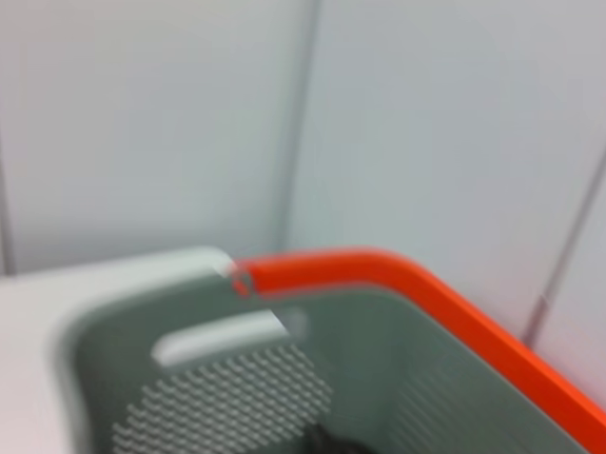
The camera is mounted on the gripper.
**Question:** Which has the larger depth value, the point at x=501, y=8 or the point at x=31, y=254?
Options: the point at x=501, y=8 | the point at x=31, y=254
**Answer:** the point at x=31, y=254

**Question:** Which of the point at x=562, y=198 and the point at x=426, y=178 is at the greater distance from the camera?
Options: the point at x=426, y=178 | the point at x=562, y=198
**Answer:** the point at x=426, y=178

**Question:** How far off is the point at x=248, y=138 from whoever took this picture?
Options: 357 mm | 741 mm | 172 mm | 83 mm
**Answer:** 741 mm

**Question:** How far is the point at x=412, y=250 from me, looking through this camera?
Options: 385 mm | 244 mm | 607 mm | 957 mm
**Answer:** 607 mm

**Question:** distance camera the point at x=218, y=127
Options: 70 mm | 717 mm | 152 mm | 330 mm
**Answer:** 717 mm

